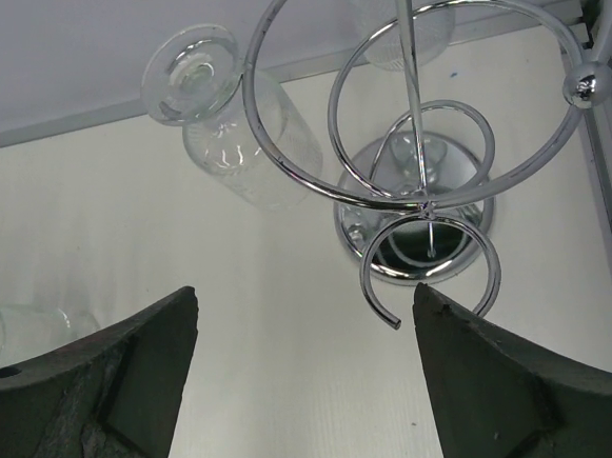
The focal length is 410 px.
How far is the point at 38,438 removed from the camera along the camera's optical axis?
6.1cm

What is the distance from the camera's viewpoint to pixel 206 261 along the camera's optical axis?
44.2 cm

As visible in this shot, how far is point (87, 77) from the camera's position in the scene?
50.4 cm

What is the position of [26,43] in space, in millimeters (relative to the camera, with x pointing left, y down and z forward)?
(299, -198, 450)

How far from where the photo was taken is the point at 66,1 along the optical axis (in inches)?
15.76

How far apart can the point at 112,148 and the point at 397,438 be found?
45.9cm

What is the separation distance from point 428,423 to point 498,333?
0.287 metres

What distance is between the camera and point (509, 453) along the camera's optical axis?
0.076 meters

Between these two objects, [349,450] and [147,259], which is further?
[147,259]

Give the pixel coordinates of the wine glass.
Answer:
[234, 121]

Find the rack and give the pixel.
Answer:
(417, 208)

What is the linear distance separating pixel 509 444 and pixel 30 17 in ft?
1.725

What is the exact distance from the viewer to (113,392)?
84 mm

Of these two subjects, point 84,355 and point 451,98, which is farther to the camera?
point 451,98

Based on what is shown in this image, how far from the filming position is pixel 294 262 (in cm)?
41.2

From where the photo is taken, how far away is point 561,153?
360 millimetres

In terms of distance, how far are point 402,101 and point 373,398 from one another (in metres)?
0.288

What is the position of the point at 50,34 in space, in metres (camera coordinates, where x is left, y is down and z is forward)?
(0.267, -0.203, 0.438)
